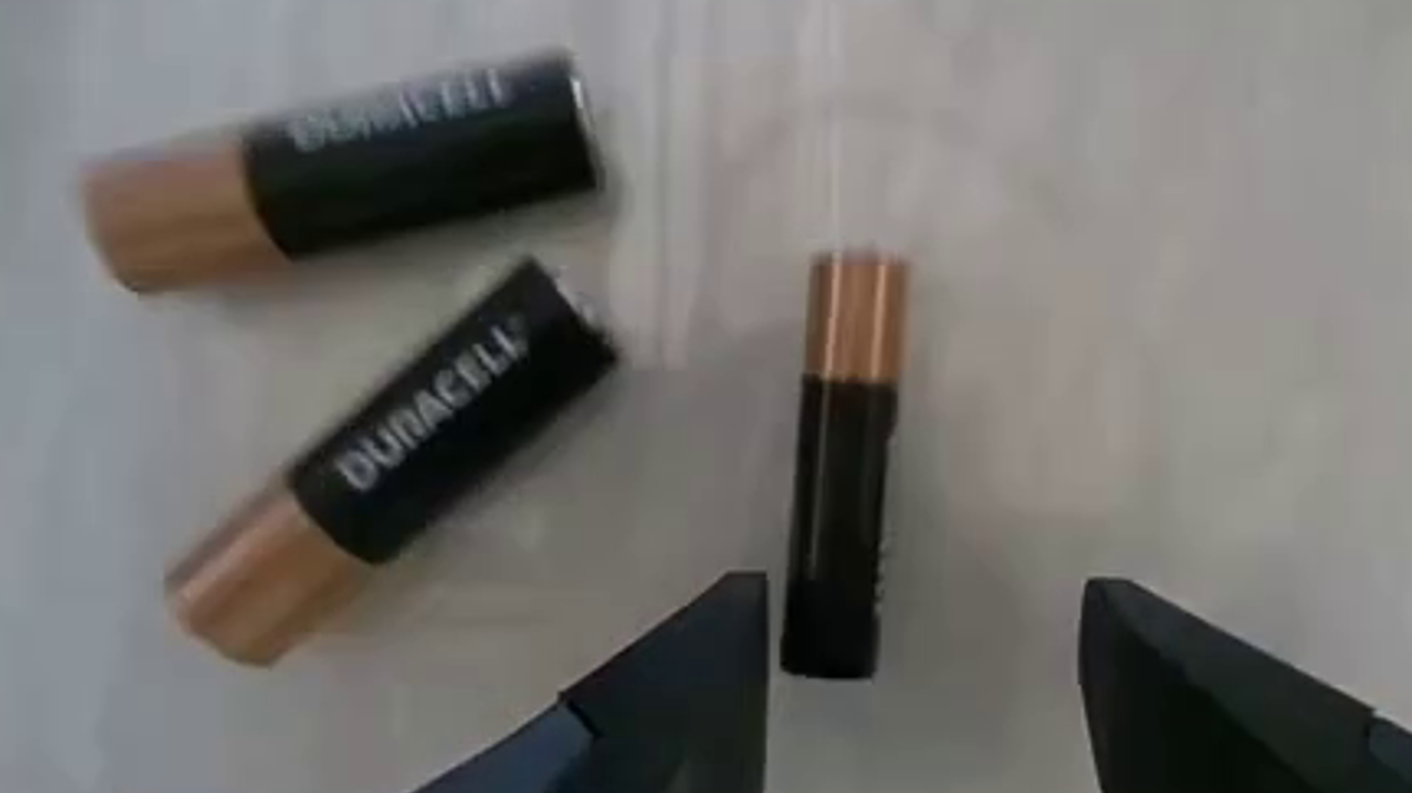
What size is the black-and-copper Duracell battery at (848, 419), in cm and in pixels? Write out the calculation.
True span ≈ 4.4 cm
Opposite edges: (827, 678), (862, 253)
Apparent span = √((862 − 827)² + (678 − 253)²) = 426 px
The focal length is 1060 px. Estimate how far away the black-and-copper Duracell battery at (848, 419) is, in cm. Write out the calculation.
Depth = focal length × true span ÷ apparent span = 1060 × 4.4 ÷ 426 = 10.9 cm
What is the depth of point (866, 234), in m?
0.113
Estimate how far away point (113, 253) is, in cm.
10.2
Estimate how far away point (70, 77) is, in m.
0.111
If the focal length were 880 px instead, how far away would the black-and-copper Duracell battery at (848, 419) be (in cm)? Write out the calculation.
Depth = focal length × true span ÷ apparent span = 880 × 4.4 ÷ 426 = 9.1 cm
